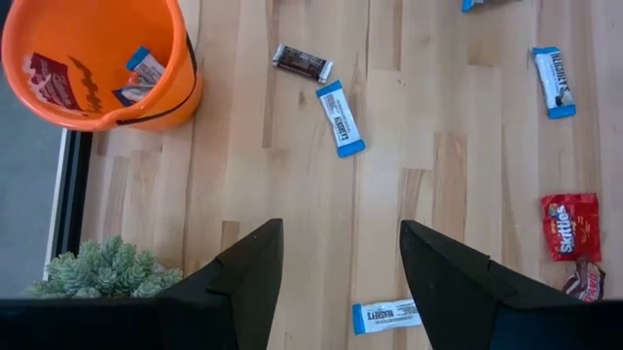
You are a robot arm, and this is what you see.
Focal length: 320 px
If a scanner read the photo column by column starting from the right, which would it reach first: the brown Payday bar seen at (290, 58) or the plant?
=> the brown Payday bar
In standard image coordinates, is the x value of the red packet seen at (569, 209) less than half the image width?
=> no
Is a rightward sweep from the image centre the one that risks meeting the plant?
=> no
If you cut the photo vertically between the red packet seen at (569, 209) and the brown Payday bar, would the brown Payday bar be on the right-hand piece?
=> no
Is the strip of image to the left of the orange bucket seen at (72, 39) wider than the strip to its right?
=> no
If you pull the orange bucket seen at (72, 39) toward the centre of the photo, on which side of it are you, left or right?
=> right
